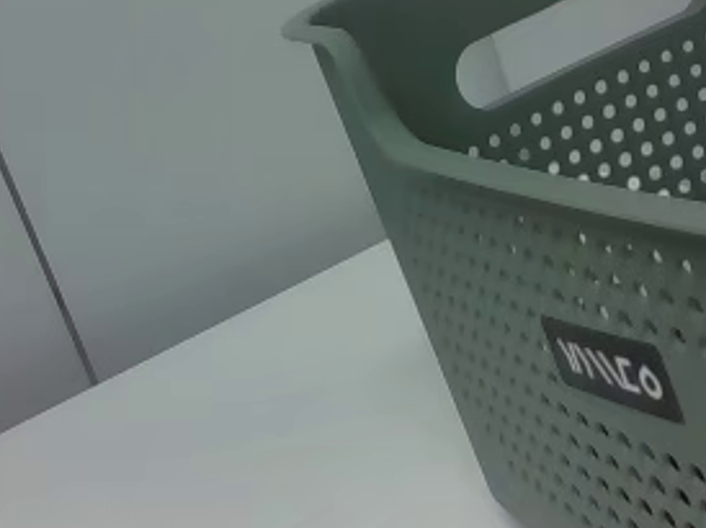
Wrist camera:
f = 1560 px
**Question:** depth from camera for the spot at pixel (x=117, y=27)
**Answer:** 87.3 centimetres

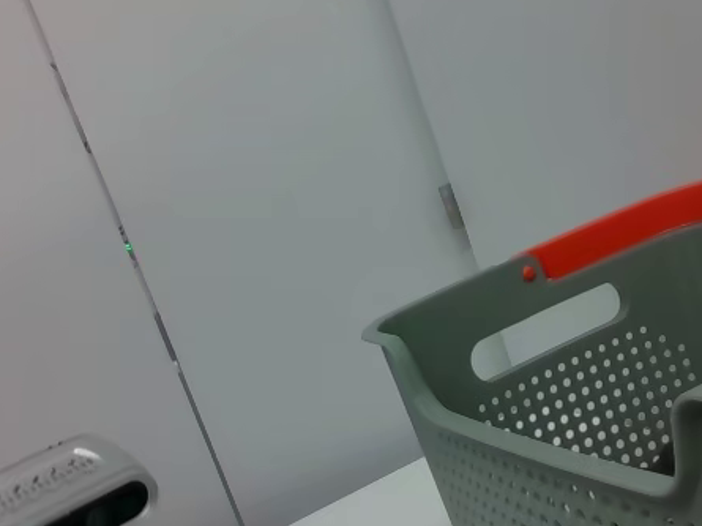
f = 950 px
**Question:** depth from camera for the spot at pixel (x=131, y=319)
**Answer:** 84.6 centimetres

